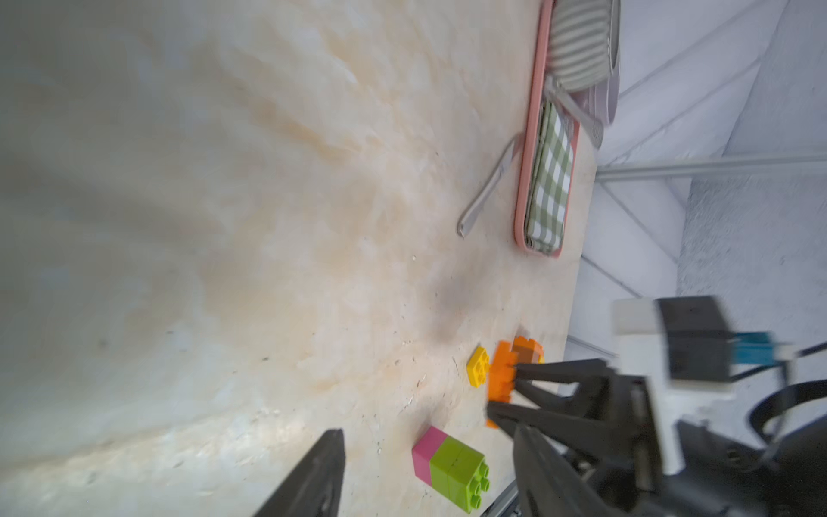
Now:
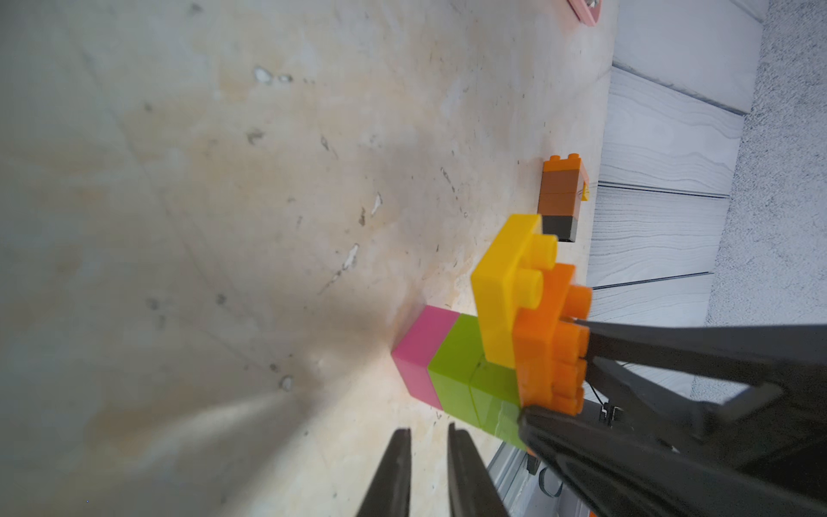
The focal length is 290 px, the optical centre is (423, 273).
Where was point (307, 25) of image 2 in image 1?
[416, 329]
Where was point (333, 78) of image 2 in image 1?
[419, 341]
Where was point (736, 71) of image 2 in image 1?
[662, 292]
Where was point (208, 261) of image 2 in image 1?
[375, 406]
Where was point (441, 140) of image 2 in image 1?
[452, 349]
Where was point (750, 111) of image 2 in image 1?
hidden
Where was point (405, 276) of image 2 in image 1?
[425, 413]
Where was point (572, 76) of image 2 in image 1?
[539, 287]
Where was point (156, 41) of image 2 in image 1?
[385, 348]
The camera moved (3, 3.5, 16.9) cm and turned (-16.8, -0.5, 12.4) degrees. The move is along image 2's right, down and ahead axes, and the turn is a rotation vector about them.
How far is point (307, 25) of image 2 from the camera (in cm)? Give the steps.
In image 1: (416, 329)
Lens distortion: small, but non-square pixels can throw off triangulation
Depth by eye ≈ 7.8 cm
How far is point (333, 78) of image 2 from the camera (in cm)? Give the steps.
In image 1: (419, 341)
Lens distortion: small, but non-square pixels can throw off triangulation
Depth by eye ≈ 8.6 cm
